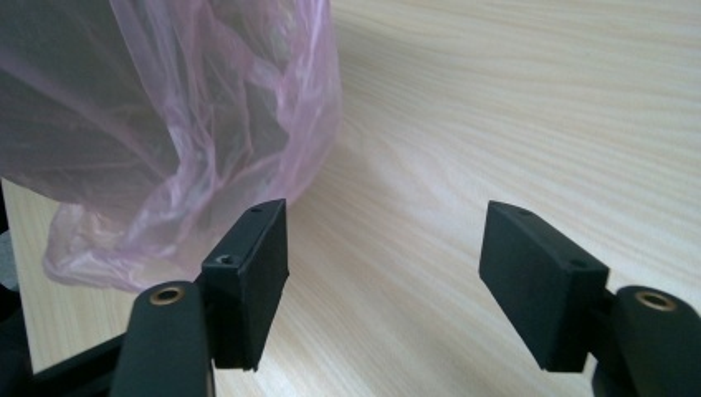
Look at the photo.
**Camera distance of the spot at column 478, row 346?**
About 0.158 m.

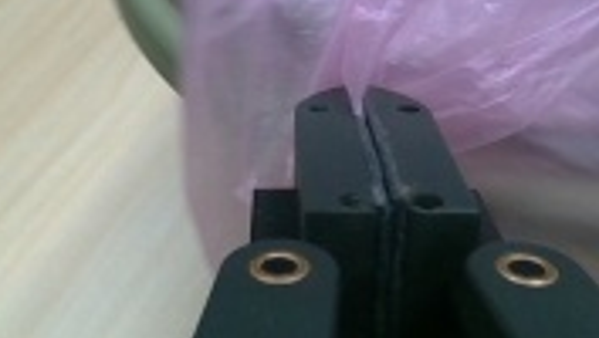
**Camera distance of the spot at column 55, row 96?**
About 0.417 m.

